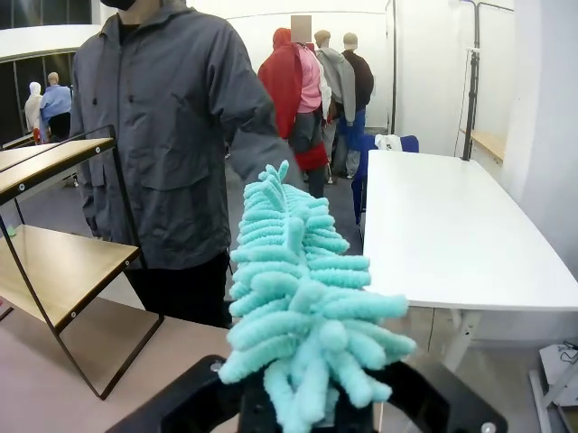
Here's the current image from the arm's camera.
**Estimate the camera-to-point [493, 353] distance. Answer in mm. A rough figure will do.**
Approximately 1279 millimetres.

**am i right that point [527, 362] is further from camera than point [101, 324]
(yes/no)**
Yes.

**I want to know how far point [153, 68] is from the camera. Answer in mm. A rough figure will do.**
Approximately 563 millimetres.

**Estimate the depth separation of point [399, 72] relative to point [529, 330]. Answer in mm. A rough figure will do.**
Approximately 1767 millimetres.

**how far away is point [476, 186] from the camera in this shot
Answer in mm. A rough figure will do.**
Approximately 1147 millimetres.

